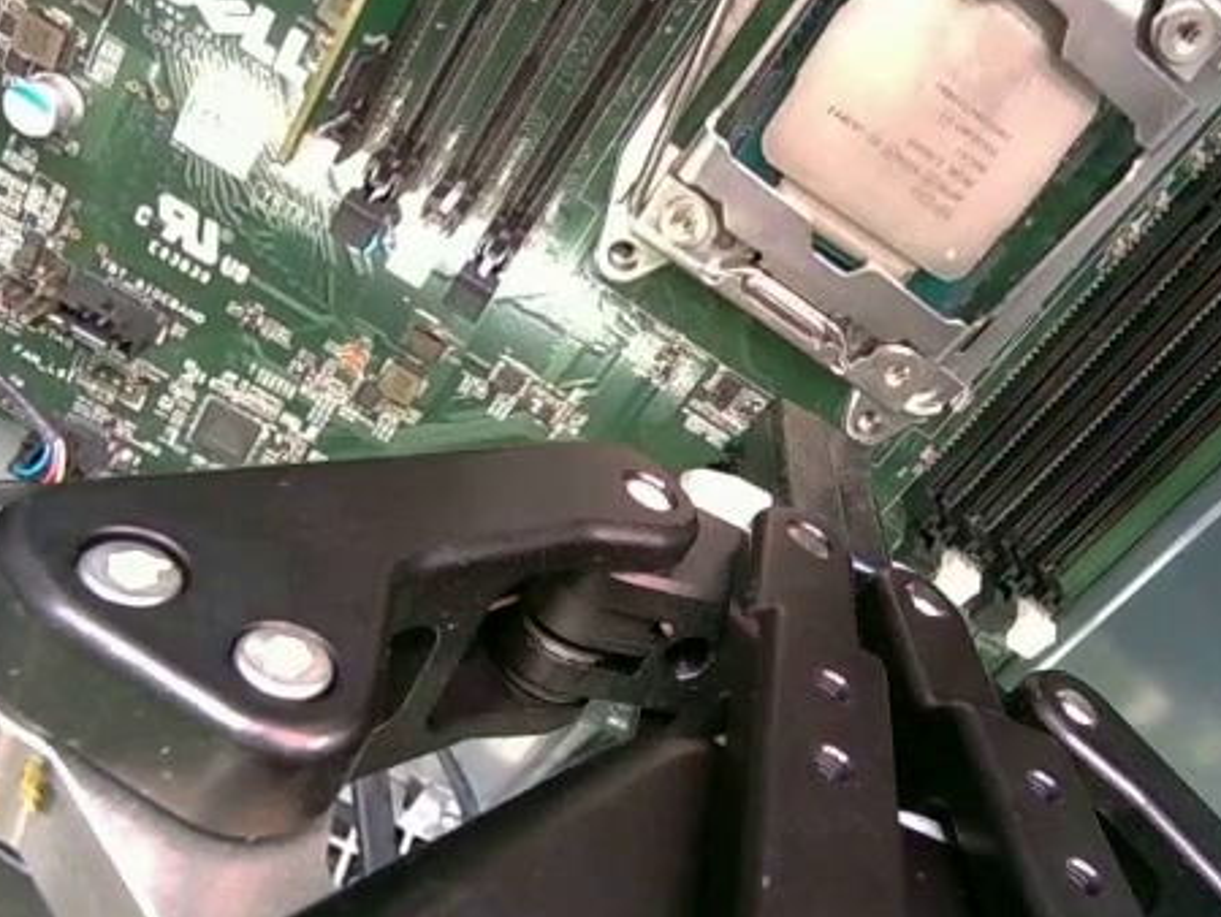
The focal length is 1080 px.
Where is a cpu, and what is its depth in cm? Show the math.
Position in the image: (951, 128)
Edge pixels: (820, 38), (1044, 187)
Apparent size = √((1044 - 820)² + (187 - 38)²) = 269 px
Real size ≈ 4.4 cm
Depth = focal length · real size / apparent size = 1080 · 4.4 / 269 = 17.7 cm
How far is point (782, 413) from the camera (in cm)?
16.0
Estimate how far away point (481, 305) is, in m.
0.194
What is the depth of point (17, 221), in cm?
18.6
